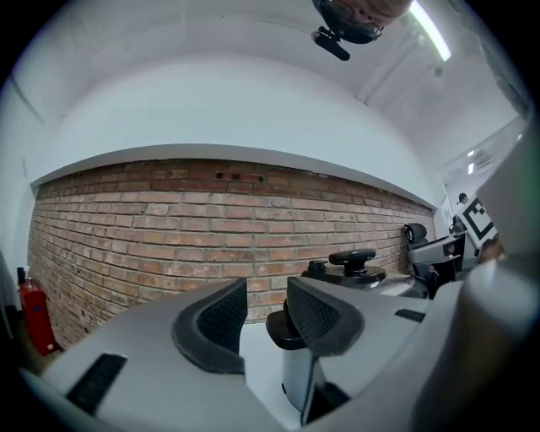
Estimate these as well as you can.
Query: Guess how far the spot at 375,138 is from the lens. I need it in centimeters.
Result: approx. 74.9cm
Query: Find which of the spot at 273,103 and the spot at 370,185 lies farther from the camera.
Result: the spot at 370,185
Query: am i right that the spot at 334,105 is further from camera than the spot at 175,263
Result: yes
Query: Does the spot at 302,258 or the spot at 382,207 sit farther from the camera?
Result: the spot at 382,207
Query: What's the distance between the spot at 302,258 and the spot at 175,263 in centimeters?
Result: approx. 51.8cm
Query: How far is the spot at 370,185 to the spot at 273,103 in centimeters?
Result: approx. 81.6cm
Query: I want to know how far the spot at 382,207 is from the spot at 334,105. I need it in centimeters.
Result: approx. 88.6cm
